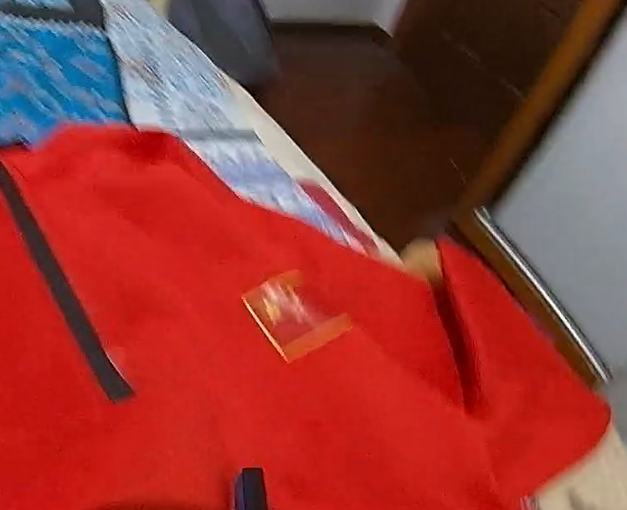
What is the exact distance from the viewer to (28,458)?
0.504 ft

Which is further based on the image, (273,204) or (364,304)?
(273,204)

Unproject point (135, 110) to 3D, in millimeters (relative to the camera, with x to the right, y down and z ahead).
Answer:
(-152, -134, 425)

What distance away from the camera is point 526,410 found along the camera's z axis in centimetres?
28.3

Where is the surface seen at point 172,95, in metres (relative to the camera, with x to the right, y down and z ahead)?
(-0.126, -0.154, 0.455)

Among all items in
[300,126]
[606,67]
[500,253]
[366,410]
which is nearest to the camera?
[366,410]

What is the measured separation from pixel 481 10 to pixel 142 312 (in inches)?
76.95

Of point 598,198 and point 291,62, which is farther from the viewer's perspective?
point 291,62

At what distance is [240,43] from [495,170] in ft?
2.477

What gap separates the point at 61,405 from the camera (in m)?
0.184

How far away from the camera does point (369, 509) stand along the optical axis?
199 mm

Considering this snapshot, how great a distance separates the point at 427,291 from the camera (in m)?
0.336

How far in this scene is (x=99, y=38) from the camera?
1.434 feet

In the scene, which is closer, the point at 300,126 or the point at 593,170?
the point at 593,170

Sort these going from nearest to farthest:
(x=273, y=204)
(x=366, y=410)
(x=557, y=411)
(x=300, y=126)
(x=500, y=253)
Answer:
1. (x=366, y=410)
2. (x=557, y=411)
3. (x=273, y=204)
4. (x=500, y=253)
5. (x=300, y=126)

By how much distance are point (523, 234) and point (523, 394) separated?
1003mm

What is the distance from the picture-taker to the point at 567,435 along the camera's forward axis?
28.5 centimetres

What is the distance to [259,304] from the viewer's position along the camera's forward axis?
26.9 centimetres

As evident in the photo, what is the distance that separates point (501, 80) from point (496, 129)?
0.191 meters

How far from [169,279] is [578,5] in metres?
1.784

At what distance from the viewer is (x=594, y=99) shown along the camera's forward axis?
960 millimetres

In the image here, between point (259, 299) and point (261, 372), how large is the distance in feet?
0.156

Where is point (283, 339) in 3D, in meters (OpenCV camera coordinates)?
(-0.015, 0.043, 0.256)
